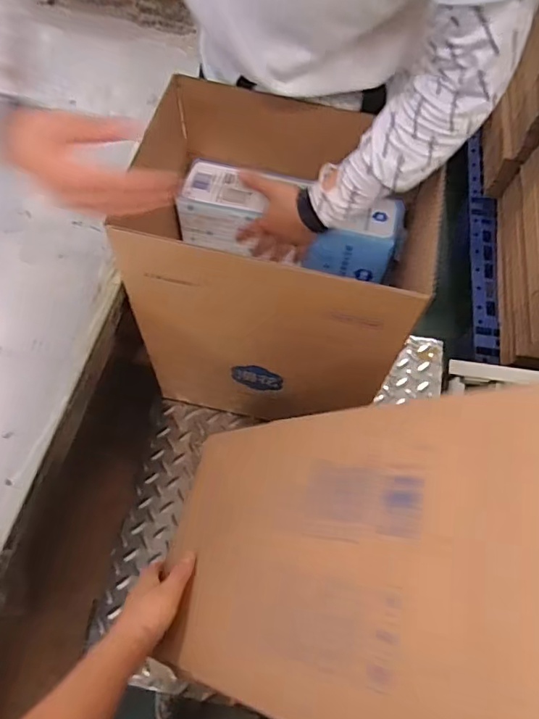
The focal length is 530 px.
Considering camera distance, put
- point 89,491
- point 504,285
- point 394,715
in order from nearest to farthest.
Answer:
point 394,715, point 89,491, point 504,285

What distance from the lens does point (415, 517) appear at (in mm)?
394

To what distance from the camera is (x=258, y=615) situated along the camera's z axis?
0.46 meters

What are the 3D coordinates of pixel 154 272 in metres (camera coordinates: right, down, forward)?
(-0.133, -0.101, 0.609)

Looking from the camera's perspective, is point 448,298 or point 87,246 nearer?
point 87,246

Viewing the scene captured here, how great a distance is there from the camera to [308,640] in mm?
408

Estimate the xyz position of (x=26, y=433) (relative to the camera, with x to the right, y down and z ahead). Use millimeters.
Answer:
(-267, 81, 576)

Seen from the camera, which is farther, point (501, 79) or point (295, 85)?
point (295, 85)

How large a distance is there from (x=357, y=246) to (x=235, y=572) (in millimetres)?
461

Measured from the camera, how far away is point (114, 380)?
3.808ft

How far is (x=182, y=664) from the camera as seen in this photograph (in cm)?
50.7

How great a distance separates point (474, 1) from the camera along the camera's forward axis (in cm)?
44.3

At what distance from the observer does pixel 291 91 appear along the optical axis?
0.60 m

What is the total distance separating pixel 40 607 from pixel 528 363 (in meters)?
1.33

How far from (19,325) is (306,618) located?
0.46 meters

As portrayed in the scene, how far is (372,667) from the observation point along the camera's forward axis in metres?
0.35

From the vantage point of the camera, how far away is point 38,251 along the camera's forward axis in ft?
2.22

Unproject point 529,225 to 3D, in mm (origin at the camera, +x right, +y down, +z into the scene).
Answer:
(673, -347, 1358)

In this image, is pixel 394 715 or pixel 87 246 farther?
pixel 87 246

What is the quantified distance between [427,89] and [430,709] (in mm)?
531

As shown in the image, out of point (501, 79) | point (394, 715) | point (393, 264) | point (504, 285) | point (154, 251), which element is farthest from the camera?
point (504, 285)

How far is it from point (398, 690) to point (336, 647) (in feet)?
0.20

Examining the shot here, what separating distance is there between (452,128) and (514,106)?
1193mm
